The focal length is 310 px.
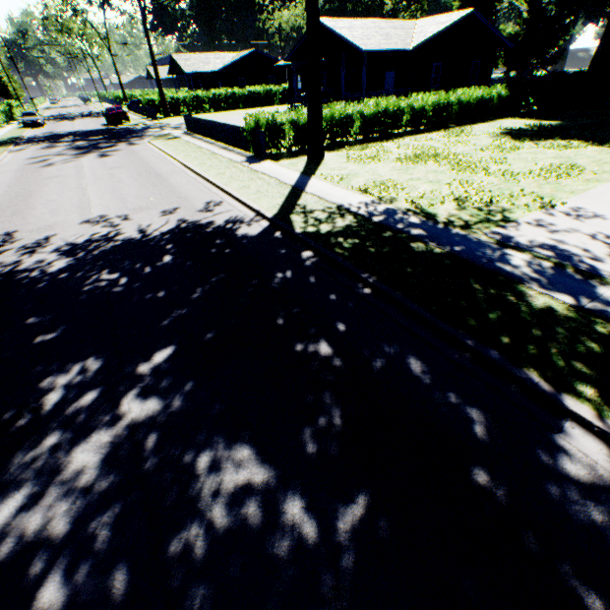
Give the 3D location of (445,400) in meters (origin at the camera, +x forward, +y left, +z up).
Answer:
(3.90, -1.74, -1.19)

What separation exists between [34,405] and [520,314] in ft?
23.5

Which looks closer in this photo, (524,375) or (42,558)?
(42,558)

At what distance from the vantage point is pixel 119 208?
35.5 feet

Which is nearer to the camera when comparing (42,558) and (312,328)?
(42,558)

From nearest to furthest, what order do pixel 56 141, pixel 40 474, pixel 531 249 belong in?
pixel 40 474 < pixel 531 249 < pixel 56 141

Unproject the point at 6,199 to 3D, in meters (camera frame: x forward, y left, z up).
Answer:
(12.41, 11.78, 4.16)

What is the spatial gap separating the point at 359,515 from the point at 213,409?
2.06 meters

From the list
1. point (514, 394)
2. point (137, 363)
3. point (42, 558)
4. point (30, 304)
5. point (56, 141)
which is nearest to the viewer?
point (42, 558)

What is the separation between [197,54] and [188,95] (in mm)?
11927

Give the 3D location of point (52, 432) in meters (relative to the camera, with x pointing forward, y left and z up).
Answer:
(3.80, 3.07, -1.55)

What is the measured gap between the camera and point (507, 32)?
49.6 meters

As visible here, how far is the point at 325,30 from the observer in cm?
2447

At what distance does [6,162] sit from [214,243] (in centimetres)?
2050

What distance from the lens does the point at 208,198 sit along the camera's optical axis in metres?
11.3

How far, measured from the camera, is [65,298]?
6260 millimetres

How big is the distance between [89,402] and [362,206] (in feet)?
26.9

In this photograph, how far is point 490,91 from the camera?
22.8 meters

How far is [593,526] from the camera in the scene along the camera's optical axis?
9.09 feet

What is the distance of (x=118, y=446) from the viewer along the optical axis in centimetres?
361

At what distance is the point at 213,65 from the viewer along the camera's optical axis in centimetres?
4551

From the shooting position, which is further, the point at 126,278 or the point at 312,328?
the point at 126,278

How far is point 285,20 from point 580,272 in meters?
104
